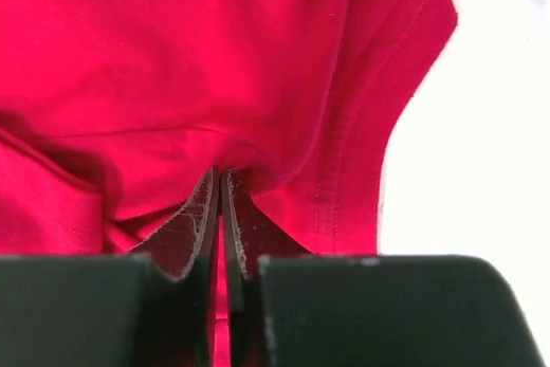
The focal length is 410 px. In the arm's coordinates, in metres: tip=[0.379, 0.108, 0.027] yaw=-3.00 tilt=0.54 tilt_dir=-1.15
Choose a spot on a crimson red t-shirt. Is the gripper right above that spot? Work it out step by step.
Crimson red t-shirt: at (77, 67)
Going straight down, the gripper lands at: (222, 176)
Offset right in the picture ≈ -0.051 m
Offset up in the picture ≈ 0.040 m
Picture right, in the arm's axes = (cos(yaw), sin(yaw)) = (cos(-3.00), sin(-3.00)) = (-0.990, -0.141)
Picture up, in the arm's axes = (-sin(yaw), cos(yaw)) = (0.141, -0.990)
Move = offset right · picture right + offset up · picture up = -0.051 · (-0.990, -0.141) + 0.040 · (0.141, -0.990) = (0.056, -0.032) m
Target = tip + move = (0.379, 0.108) + (0.056, -0.032) = (0.435, 0.076) m
Length of the move = √(0.056² + (-0.032)²) = 0.064 m
Lined up (within 0.02 m)? 0.064 ≥ 0.02, so no
